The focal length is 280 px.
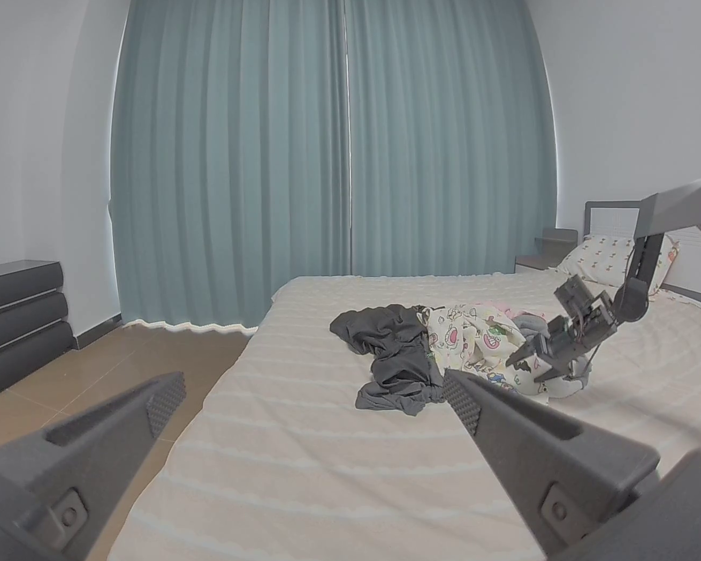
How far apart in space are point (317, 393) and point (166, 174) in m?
1.695

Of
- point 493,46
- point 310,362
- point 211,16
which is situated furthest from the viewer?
point 493,46

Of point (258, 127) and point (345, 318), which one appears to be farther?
point (258, 127)

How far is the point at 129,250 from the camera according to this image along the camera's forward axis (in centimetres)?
153.2

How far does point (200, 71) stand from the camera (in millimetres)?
1315

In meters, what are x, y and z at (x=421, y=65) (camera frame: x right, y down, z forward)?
(0.524, -1.408, 1.506)

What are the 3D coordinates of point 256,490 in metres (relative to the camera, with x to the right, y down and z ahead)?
(-0.115, 0.286, 0.316)

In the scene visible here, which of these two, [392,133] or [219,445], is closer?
[219,445]

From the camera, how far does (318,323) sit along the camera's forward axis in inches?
36.19

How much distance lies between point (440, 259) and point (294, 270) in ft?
3.128

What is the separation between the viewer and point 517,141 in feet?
5.650

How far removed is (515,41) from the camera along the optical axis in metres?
1.527

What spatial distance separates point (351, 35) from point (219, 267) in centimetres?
178.4

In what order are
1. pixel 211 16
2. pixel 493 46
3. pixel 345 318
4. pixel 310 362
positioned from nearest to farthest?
pixel 310 362
pixel 345 318
pixel 211 16
pixel 493 46

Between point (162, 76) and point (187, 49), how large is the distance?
0.836 feet

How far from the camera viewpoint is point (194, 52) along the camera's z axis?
1.269 meters

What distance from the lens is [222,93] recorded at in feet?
4.532

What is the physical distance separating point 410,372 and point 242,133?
5.314ft

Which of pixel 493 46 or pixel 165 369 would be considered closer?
pixel 165 369

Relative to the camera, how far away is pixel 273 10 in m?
1.272

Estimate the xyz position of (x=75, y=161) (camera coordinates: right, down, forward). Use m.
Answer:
(-1.630, -0.653, 1.055)

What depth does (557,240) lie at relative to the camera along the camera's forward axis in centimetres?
177.6

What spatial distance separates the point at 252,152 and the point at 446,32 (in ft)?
5.390
